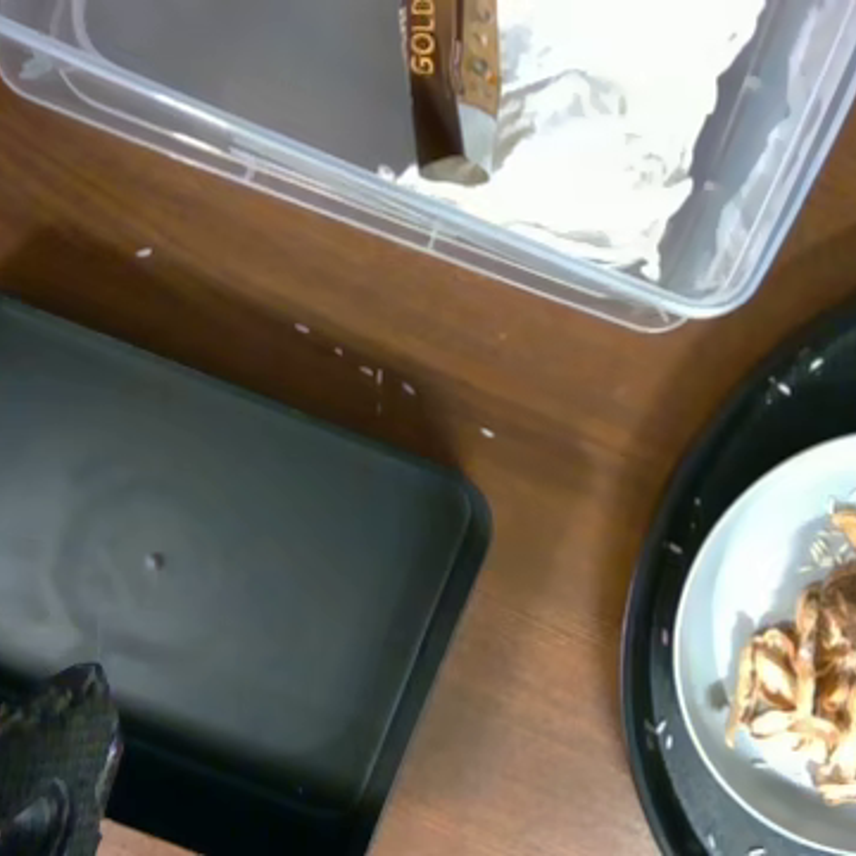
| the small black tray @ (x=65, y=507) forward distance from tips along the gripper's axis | 22.5 centimeters |
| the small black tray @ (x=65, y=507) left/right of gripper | Left |
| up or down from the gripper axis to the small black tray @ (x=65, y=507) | Down |
